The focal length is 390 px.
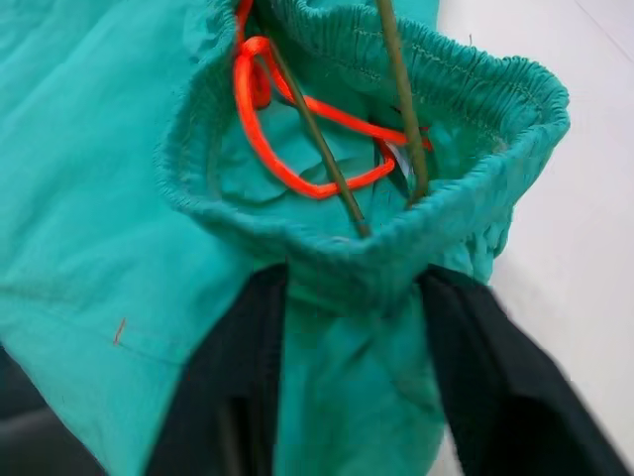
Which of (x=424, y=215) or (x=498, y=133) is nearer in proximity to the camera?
(x=424, y=215)

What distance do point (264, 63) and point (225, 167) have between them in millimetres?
39

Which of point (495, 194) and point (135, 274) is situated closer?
point (495, 194)

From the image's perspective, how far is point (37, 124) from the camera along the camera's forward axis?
0.148 meters

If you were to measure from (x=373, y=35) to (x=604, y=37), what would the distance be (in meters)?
0.229

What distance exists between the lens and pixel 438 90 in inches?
4.75

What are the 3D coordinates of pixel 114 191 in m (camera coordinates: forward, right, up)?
(0.139, -0.071, 0.017)

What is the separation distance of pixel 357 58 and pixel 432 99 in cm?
3.0

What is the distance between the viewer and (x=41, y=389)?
12.1 cm

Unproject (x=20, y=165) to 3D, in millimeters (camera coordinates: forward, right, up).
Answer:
(140, -106, 27)

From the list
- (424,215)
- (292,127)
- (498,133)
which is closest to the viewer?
(424,215)

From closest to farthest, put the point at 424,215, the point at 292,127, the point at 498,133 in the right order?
the point at 424,215 < the point at 498,133 < the point at 292,127

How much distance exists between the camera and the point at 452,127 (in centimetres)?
12.4

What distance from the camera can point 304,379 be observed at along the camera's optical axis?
104 millimetres

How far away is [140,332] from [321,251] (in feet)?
0.246

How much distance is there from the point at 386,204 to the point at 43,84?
14.5cm

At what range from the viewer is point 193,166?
0.365ft

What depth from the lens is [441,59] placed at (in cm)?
11.4

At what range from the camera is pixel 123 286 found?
0.126 meters

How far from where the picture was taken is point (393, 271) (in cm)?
8.1

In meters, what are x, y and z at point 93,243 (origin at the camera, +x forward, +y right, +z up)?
(0.132, -0.074, -0.002)

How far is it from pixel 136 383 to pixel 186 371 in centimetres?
6.3

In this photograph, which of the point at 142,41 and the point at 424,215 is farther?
the point at 142,41
